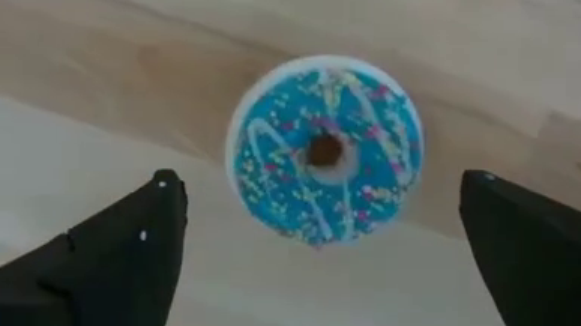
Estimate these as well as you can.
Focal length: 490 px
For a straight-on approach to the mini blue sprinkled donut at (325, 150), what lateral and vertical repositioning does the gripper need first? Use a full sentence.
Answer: Aiming the tool tip at the mini blue sprinkled donut at (325, 150) without moving forward requires 0.1 cm to the right and 0.6 cm up.
